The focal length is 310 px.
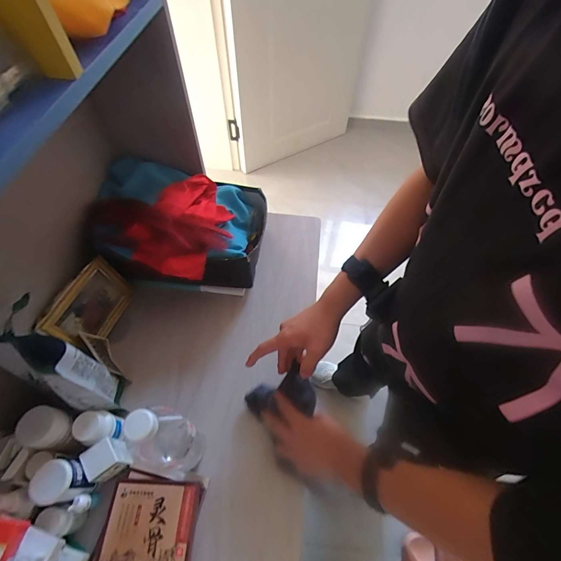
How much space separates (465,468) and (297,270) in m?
0.454

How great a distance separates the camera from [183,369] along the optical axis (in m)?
0.590

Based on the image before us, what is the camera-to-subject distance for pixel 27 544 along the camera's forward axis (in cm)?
34.8

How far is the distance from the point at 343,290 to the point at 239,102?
1.594m

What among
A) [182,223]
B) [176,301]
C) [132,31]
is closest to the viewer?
[132,31]

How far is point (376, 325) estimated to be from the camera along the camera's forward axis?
0.842 metres

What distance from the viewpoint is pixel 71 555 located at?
40.7cm

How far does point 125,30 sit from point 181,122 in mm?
316

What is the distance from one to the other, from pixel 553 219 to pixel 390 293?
0.257 metres

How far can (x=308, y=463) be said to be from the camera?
1.440ft

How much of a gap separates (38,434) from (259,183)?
184.0cm

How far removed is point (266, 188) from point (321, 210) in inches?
19.28

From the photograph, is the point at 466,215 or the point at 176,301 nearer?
the point at 466,215

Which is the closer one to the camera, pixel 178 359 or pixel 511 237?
pixel 511 237

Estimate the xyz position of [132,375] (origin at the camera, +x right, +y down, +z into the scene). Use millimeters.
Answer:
(-266, 170, 563)

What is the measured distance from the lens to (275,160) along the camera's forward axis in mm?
2037

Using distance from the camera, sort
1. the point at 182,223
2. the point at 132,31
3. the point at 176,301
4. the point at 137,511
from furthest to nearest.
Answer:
the point at 176,301 → the point at 182,223 → the point at 137,511 → the point at 132,31

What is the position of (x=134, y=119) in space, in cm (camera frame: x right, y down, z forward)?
(-26.2, -28.8, 56.2)

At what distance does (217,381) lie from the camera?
582mm

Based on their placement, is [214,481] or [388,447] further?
[388,447]

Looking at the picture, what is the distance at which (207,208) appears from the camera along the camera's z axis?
61.3cm

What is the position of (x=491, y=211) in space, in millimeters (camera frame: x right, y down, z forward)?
(252, -83, 375)

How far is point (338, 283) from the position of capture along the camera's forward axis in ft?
1.482
